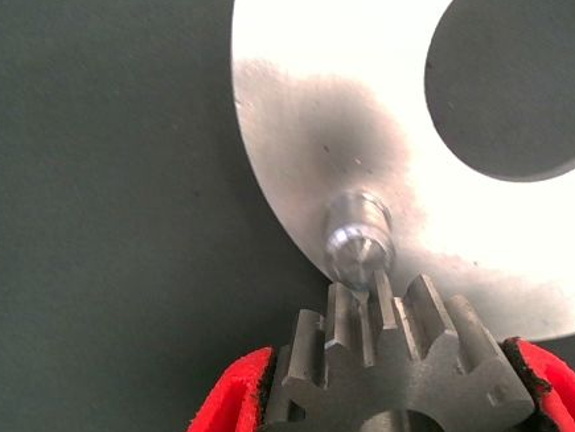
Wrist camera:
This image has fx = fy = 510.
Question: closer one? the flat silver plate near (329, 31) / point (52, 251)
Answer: the flat silver plate near (329, 31)

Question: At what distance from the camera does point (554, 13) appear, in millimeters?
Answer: roughly 110 millimeters

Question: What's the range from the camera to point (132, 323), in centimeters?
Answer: roughly 14.4 centimeters

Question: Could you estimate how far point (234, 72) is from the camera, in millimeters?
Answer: roughly 114 millimeters

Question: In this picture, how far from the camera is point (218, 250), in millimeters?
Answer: roughly 135 millimeters

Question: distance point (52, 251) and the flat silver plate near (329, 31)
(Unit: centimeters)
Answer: roughly 9.0 centimeters

